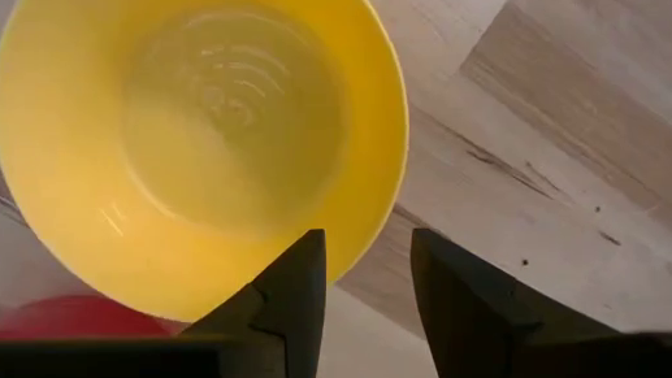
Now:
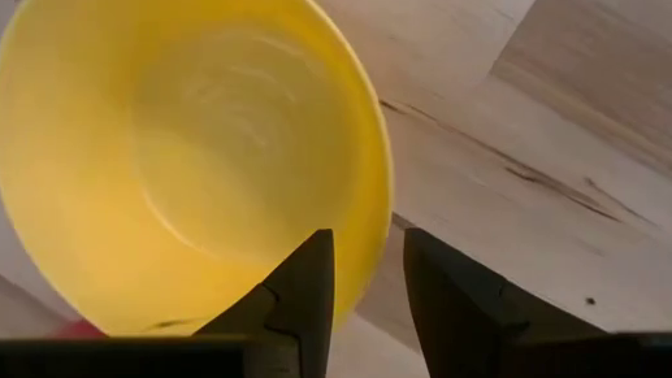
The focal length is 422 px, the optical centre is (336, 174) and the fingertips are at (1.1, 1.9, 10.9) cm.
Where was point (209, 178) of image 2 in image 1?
[197, 148]
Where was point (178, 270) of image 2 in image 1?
[161, 238]
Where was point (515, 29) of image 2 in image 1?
[479, 38]
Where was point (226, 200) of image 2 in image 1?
[214, 170]
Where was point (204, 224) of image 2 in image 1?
[188, 193]
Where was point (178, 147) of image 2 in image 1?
[166, 116]
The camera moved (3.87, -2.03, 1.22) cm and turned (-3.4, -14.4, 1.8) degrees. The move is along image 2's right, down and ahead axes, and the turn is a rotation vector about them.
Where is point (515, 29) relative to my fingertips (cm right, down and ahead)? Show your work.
In image 1: (479, 38)
Lens distortion: small
Without the rotation = (479, 38) rotated by (3.4, 14.4, -1.8) degrees = (611, -17)
Parallax in x = 611 - 515 = 96 px
Pixels from centre = 611 - 336 = 275 px
Depth = (focal length * move right - pixels from centre * move ahead) / parallax = (422 * 3.87 - 275 * 1.22) / 96 = (1633.14 - 335.5) / 96 = 1297.64 / 96 = 13.5 cm
Right of the camera = (x - centre x) * depth / focal length = (515 - 336) * 13.5 / 422 = 5.7 cm
Down from the camera = (y - centre y) * depth / focal length = (29 - 174) * 13.5 / 422 = -4.6 cm
From the fingertips = (right, down, depth) - fingertips = (5.7, -4.6, 13.5) - (1.1, 1.9, 10.9) = (4.6, -6.5, 2.6) cm
Between the fingers? no
